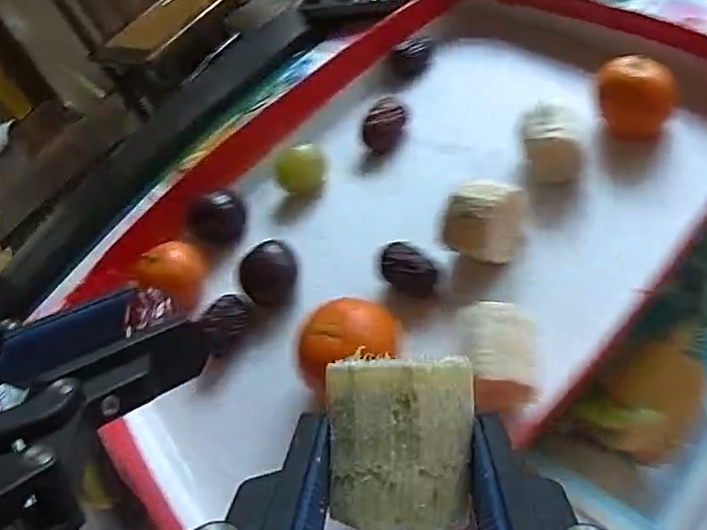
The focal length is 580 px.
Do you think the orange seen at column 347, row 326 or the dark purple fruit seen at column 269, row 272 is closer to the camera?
Out of the orange seen at column 347, row 326 and the dark purple fruit seen at column 269, row 272, closest to the camera is the orange.
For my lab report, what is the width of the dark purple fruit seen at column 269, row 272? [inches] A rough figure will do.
Side to side, the width of the dark purple fruit seen at column 269, row 272 is about 1 inch.
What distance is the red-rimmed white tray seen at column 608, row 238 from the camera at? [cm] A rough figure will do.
The depth of the red-rimmed white tray seen at column 608, row 238 is 21 centimeters.
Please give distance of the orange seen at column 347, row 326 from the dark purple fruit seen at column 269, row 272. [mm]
The actual distance between the orange seen at column 347, row 326 and the dark purple fruit seen at column 269, row 272 is close to 58 millimeters.
